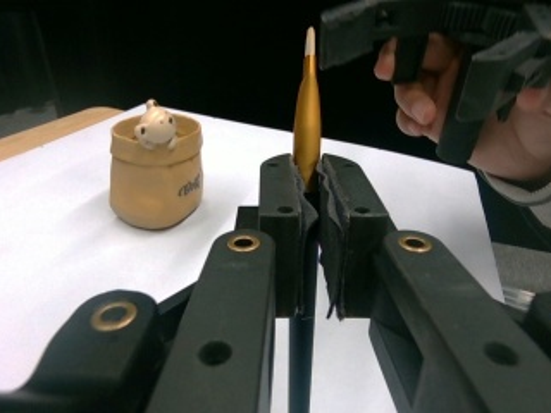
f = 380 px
In the real scene, pixel (532,74) and pixel (510,143) are separated by 4.3 in, point to point.
The real-world distance between pixel (524,131) and pixel (348,52) is approximately 5.1 in.
Looking through the camera, pixel (445,40) is about 8.7 in away.
The z-distance from the camera to pixel (524,131) is 9.0 in.
Comparing pixel (357,331) with pixel (111,184), the nearer to the camera is pixel (357,331).
